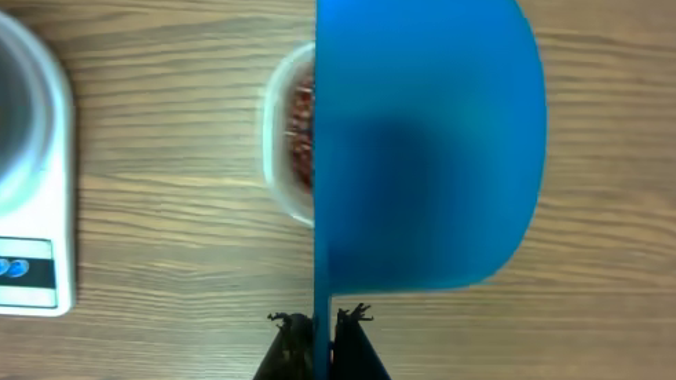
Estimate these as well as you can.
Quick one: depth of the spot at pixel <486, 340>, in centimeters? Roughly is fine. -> Approx. 36 centimeters
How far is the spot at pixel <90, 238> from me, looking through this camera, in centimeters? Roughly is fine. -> Approx. 34 centimeters
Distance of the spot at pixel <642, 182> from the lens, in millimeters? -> Approx. 346 millimeters
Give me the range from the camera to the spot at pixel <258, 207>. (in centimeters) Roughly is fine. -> Approx. 34 centimeters
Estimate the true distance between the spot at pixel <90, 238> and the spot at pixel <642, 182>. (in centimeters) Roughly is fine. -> Approx. 43 centimeters
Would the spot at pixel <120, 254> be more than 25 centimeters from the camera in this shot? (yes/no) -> Yes
